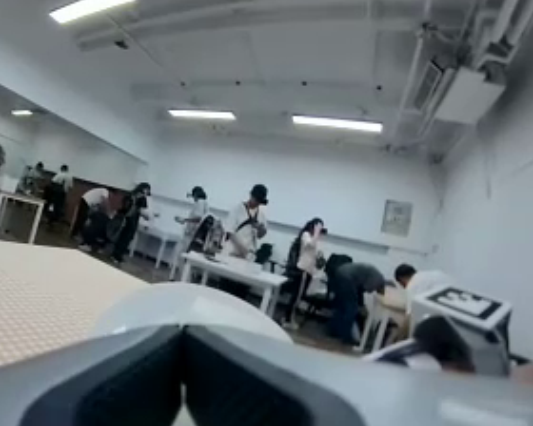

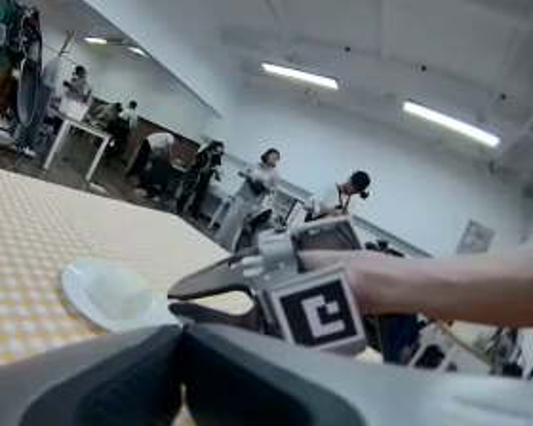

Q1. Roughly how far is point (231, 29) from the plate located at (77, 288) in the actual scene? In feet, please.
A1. 16.5

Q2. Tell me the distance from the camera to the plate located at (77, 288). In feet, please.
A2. 1.0

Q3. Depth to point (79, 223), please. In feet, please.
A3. 1.5

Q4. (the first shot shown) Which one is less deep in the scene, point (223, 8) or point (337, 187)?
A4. point (223, 8)

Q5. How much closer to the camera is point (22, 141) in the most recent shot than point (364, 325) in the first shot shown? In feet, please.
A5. 5.9

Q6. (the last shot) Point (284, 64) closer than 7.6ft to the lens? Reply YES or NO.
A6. NO.

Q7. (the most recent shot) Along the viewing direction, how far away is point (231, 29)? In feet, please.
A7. 13.9

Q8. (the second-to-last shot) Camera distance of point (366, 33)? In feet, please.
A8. 9.6

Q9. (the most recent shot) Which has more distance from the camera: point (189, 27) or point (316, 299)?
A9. point (189, 27)

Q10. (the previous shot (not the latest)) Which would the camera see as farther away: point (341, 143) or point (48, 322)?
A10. point (341, 143)

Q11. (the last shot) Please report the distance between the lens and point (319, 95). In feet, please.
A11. 15.9

